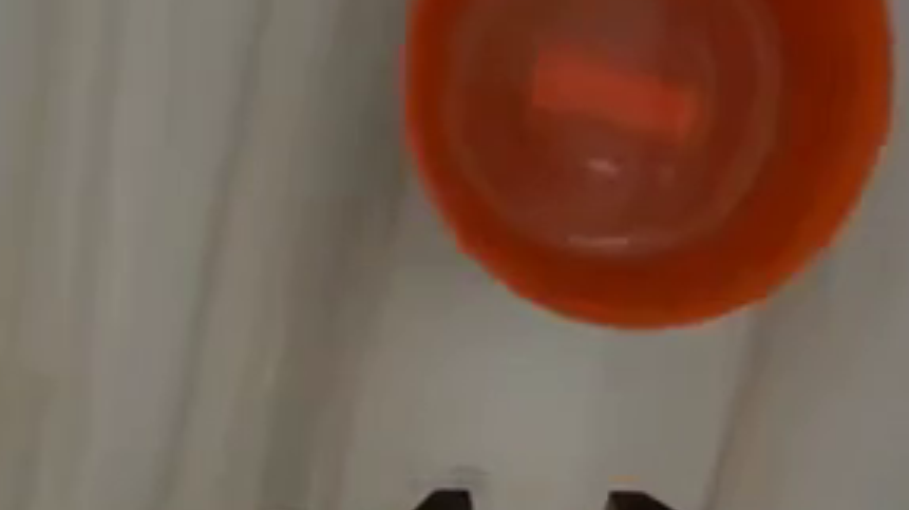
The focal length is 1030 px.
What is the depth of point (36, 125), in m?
0.294
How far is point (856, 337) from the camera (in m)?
0.318
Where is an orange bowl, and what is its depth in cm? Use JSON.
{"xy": [650, 39], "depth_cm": 27.8}
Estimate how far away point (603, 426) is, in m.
0.320
